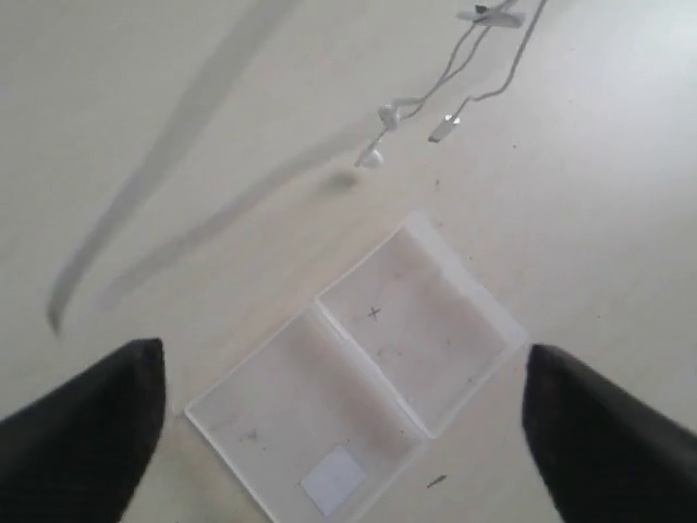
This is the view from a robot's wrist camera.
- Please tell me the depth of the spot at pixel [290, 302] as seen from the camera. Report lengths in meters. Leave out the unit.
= 0.338
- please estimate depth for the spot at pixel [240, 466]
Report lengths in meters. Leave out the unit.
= 0.304
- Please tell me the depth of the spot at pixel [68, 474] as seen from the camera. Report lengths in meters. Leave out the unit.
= 0.081
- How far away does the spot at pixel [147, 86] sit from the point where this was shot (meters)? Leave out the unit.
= 0.361
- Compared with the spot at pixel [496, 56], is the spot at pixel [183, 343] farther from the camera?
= Nope
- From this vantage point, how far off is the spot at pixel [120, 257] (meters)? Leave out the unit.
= 0.324
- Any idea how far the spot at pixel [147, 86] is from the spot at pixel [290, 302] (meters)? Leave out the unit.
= 0.174
